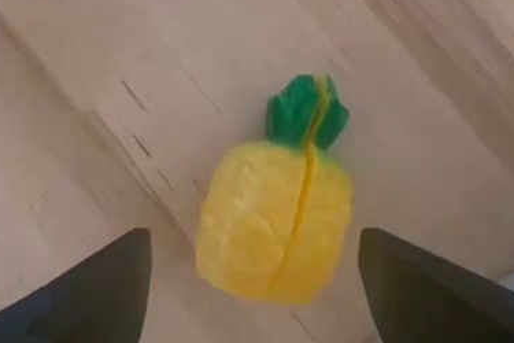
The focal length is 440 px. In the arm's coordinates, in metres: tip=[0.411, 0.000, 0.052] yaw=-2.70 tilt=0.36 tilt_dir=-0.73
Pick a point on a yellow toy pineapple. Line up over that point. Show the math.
Yellow toy pineapple: at (276, 209)
Where the gripper would land: (266, 226)
Gap right in the image ~ 0.003 m
Gap up in the image ~ 0.005 m
Image right, in the arm's axes = (cos(yaw), sin(yaw)) = (cos(-2.70), sin(-2.70)) = (-0.904, -0.427)
Image up, in the arm's axes = (-sin(yaw), cos(yaw)) = (0.427, -0.904)
Move = gap right * image right + gap up * image up = 0.003 * (-0.904, -0.427) + 0.005 * (0.427, -0.904) = (-0.001, -0.006) m
Target = tip + move = (0.411, 0.000) + (-0.001, -0.006) = (0.410, -0.006) m
Length of the move = sqrt((-0.001)**2 + (-0.006)**2) = 0.006 m
Already lined up (within 0.02 m)? 0.006 < 0.02, so yes
